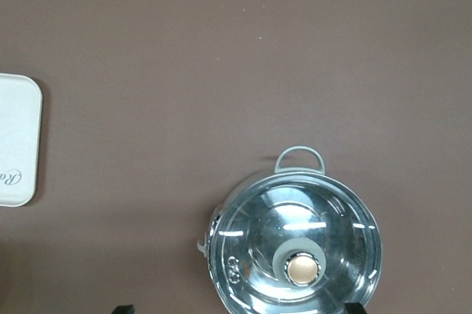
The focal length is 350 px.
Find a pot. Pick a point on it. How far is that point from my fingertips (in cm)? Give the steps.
Where the fingertips would meet: at (240, 309), depth ~ 16.4 cm
Pot: at (292, 248), depth ~ 45.5 cm
Ahead = object depth - fingertip depth = 45.5 - 16.4 = 29.1 cm
Right of the fingertips ~ 4.8 cm
Down from the fingertips ~ 2.6 cm
Total distance = sqrt(ahead**2 + right**2 + down**2) = sqrt(29.1**2 + 4.8**2 + 2.6**2) = 29.6 cm
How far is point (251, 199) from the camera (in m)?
0.508
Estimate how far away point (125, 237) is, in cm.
60.5
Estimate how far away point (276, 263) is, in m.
0.456
